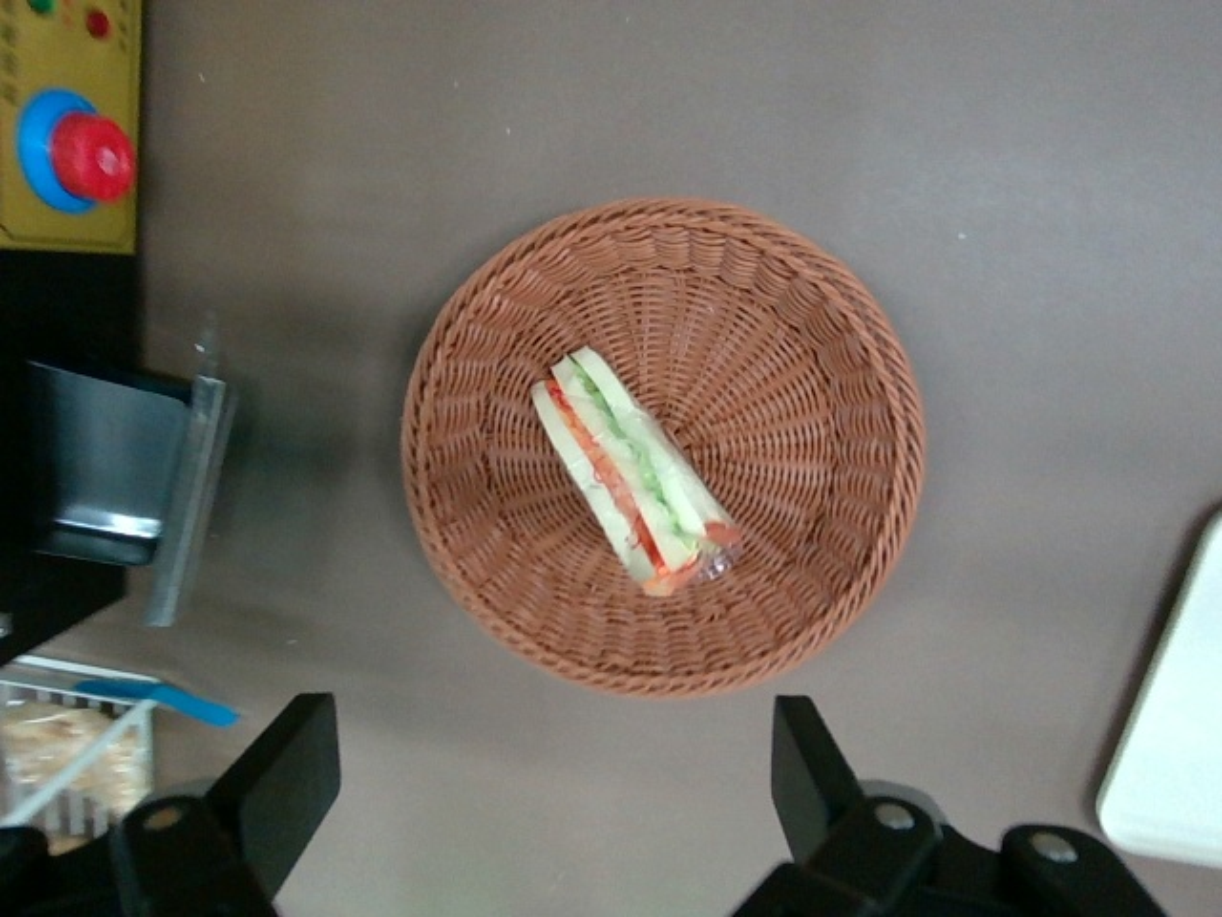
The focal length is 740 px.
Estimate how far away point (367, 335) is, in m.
0.466
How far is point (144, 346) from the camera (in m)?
0.479
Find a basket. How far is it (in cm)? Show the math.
Location: (823, 363)
Endpoints: (401, 447), (925, 447)
Apparent size = 925 - 401 = 524 px
Real size ≈ 29.1 cm
Distance = focal length · real size / apparent size = 740 · 29.1 / 524 = 41.1 cm
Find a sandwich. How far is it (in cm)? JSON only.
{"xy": [631, 469], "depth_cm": 38.1}
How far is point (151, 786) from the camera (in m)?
0.575
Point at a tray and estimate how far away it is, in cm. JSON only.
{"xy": [1173, 757], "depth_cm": 50.1}
